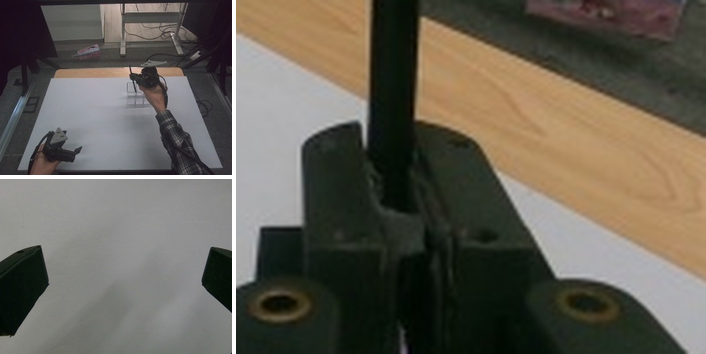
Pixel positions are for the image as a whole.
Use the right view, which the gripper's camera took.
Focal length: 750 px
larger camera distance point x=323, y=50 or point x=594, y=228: point x=323, y=50
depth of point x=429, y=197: 9.1 cm
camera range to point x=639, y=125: 41.8 cm
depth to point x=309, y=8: 47.7 cm
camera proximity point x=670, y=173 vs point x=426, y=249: point x=426, y=249
